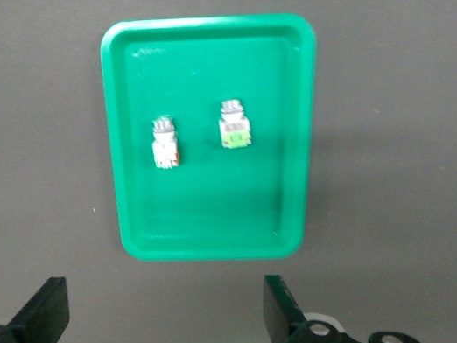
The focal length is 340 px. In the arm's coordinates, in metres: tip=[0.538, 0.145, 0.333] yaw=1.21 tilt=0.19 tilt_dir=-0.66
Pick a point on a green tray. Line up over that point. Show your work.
Green tray: pixel (203, 211)
Spot straight below the gripper: (193, 152)
Offset right in the picture ≈ 0.013 m
Offset up in the picture ≈ -0.091 m
Picture right, in the arm's axes = (cos(yaw), sin(yaw)) = (cos(1.21), sin(1.21)) = (0.353, 0.936)
Picture up, in the arm's axes = (-sin(yaw), cos(yaw)) = (-0.936, 0.353)
Move = offset right * picture right + offset up * picture up = 0.013 * (0.353, 0.936) + (-0.091) * (-0.936, 0.353) = (0.090, -0.020) m
Target = tip + move = (0.538, 0.145) + (0.090, -0.020) = (0.628, 0.125) m
Length of the move = sqrt(0.090^2 + (-0.020)^2) = 0.092 m
Lined up to begin with (within 0.02 m)? 0.092 >= 0.02, so no
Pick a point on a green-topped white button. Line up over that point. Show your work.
Green-topped white button: pixel (234, 124)
Spot straight below the gripper: (193, 152)
Offset right in the picture ≈ 0.054 m
Offset up in the picture ≈ 0.043 m
Picture right, in the arm's axes = (cos(yaw), sin(yaw)) = (cos(1.21), sin(1.21)) = (0.353, 0.936)
Picture up, in the arm's axes = (-sin(yaw), cos(yaw)) = (-0.936, 0.353)
Move = offset right * picture right + offset up * picture up = 0.054 * (0.353, 0.936) + 0.043 * (-0.936, 0.353) = (-0.021, 0.066) m
Target = tip + move = (0.538, 0.145) + (-0.021, 0.066) = (0.517, 0.211) m
Length of the move = sqrt((-0.021)^2 + 0.066^2) = 0.069 m
Lined up to begin with (within 0.02 m)? 0.069 >= 0.02, so no
